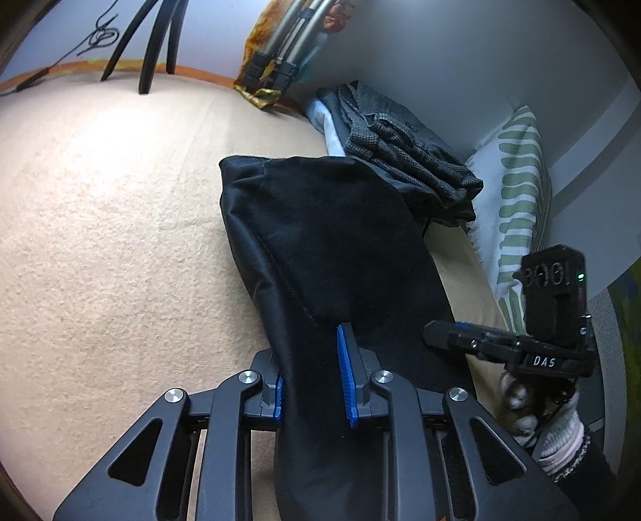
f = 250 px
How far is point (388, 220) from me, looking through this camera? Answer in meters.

Approximately 0.185 m.

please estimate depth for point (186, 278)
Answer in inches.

Approximately 4.8 in.

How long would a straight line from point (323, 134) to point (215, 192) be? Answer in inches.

Approximately 9.4 in.

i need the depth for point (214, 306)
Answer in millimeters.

Approximately 125 mm.

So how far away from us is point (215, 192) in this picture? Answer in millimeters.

Approximately 167 mm.

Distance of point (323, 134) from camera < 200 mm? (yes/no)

No.

